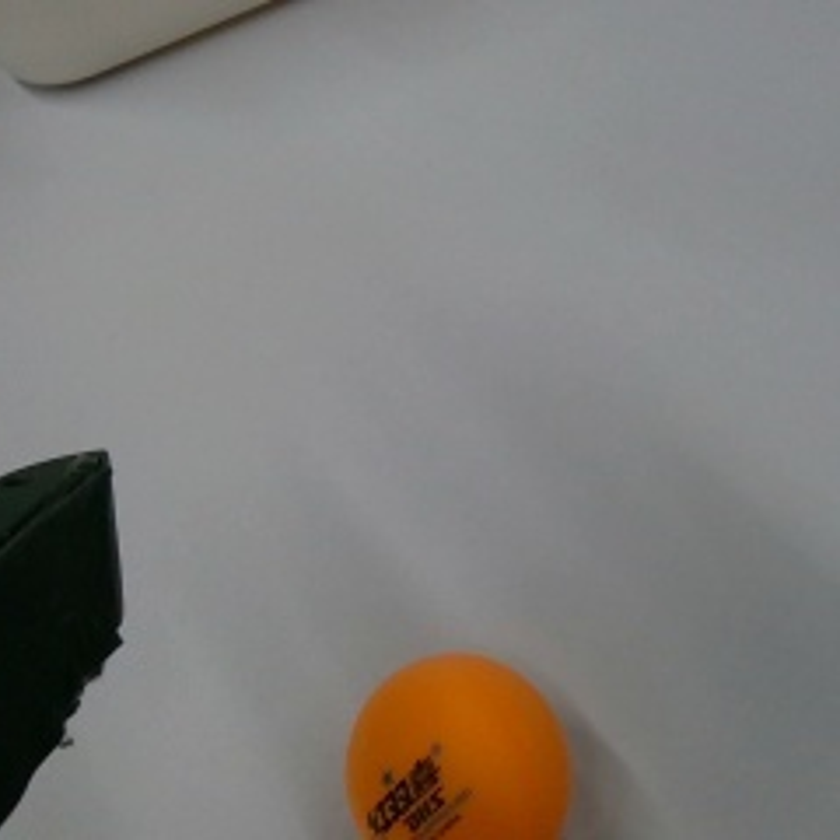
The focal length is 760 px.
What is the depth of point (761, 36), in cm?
30.9
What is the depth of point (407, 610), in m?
0.177
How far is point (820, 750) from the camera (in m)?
0.151
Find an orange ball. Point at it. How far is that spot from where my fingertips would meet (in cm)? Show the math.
Where the fingertips would meet: at (472, 464), depth ≈ 11.2 cm
Orange ball: at (456, 754), depth ≈ 12.4 cm
Forward = object depth - fingertip depth = 12.4 - 11.2 = 1.2 cm
Right of the fingertips ≈ -0.2 cm
Down from the fingertips ≈ 4.8 cm
Distance = √(forward² + right² + down²) = √(1.2² + (-0.2)² + 4.8²) = 5.0 cm
